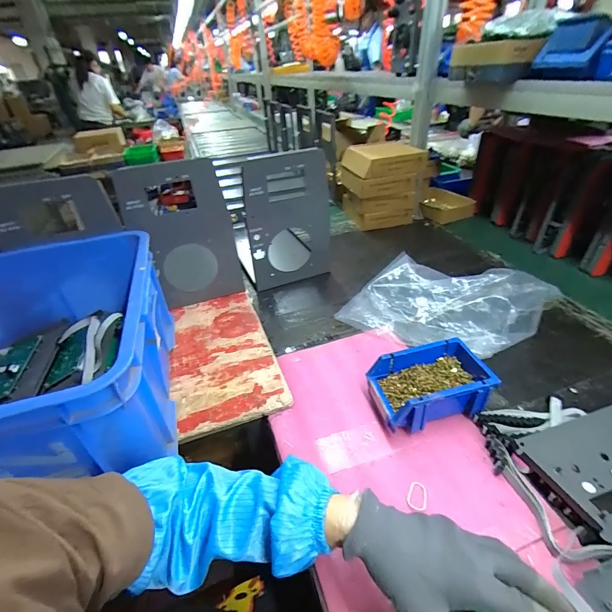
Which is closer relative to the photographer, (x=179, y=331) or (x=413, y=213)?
(x=179, y=331)

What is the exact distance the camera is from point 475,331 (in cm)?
61.3

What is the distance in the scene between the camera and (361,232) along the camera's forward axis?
1.101m

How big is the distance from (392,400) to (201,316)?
1.459 feet

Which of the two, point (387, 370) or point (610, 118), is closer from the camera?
point (387, 370)

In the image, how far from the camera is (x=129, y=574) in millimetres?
277

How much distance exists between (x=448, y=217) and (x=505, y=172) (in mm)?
213

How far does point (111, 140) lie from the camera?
2.191 metres

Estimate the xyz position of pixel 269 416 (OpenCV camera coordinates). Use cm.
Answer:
(-5.7, 17.4, 53.3)

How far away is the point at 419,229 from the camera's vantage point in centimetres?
111.7

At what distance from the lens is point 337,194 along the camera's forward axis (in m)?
1.416

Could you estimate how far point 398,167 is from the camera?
100.7 cm

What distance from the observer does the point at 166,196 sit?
2.047 feet

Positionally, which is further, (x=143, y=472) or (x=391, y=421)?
(x=391, y=421)

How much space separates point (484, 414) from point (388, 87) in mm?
1186

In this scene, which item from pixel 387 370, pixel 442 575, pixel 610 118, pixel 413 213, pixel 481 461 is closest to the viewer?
pixel 442 575

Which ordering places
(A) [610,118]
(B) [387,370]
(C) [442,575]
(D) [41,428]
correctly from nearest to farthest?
(C) [442,575]
(D) [41,428]
(B) [387,370]
(A) [610,118]

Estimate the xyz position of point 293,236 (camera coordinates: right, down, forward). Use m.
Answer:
(-0.038, -0.212, 1.024)

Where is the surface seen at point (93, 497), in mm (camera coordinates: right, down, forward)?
(-173, 155, 275)

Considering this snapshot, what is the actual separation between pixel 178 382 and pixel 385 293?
0.485 meters

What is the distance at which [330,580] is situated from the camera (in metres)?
0.370

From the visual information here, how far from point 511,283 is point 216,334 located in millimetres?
638

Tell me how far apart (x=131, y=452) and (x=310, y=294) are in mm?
512
